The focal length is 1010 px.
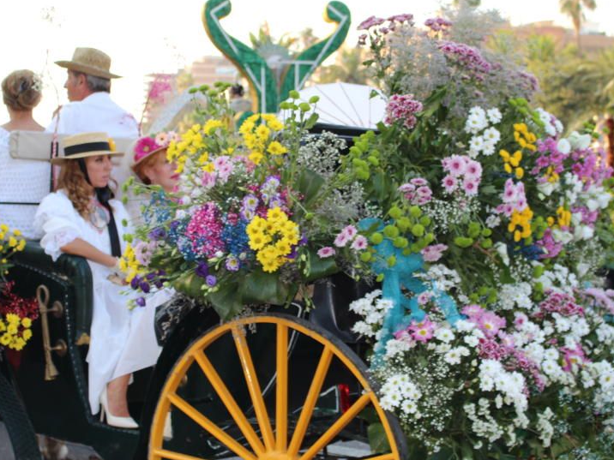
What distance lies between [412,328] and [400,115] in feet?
2.45

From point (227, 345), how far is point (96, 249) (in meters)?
0.97

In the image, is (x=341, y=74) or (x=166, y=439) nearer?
(x=166, y=439)

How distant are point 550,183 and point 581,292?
490mm

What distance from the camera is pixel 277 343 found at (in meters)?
3.43

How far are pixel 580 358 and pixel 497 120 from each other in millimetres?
840

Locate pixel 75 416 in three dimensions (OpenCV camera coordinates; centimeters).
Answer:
(-101, 82, 441)

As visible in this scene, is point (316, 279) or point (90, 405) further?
point (90, 405)

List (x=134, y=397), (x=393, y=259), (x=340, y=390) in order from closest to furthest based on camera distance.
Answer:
(x=393, y=259), (x=340, y=390), (x=134, y=397)

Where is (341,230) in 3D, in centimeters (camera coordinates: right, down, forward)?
(11, 0, 330)

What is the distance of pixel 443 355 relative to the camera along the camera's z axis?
123 inches

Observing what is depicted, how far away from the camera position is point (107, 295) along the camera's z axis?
14.8ft

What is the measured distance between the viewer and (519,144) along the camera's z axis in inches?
138

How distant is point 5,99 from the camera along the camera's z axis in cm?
542

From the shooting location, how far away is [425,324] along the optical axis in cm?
318

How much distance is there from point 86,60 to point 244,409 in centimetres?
221

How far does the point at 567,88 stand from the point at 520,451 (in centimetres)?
3576

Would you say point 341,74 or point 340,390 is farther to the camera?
point 341,74

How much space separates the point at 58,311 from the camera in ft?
14.6

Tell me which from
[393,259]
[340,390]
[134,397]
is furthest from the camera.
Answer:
[134,397]

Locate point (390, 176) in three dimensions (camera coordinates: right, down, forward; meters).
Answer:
(0.29, -0.18, 3.50)

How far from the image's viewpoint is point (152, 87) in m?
5.35

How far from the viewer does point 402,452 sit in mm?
3048
